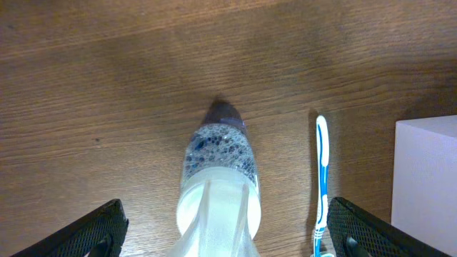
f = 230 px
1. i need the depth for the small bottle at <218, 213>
9.6 cm
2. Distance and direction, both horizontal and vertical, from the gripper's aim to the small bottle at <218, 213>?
Left by 0.4 cm, then down by 0.2 cm
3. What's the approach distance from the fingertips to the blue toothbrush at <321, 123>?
12.6 cm
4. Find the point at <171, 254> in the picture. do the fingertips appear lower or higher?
Higher
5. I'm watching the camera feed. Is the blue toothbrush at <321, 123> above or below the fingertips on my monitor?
Above
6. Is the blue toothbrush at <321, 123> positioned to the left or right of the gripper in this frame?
Right
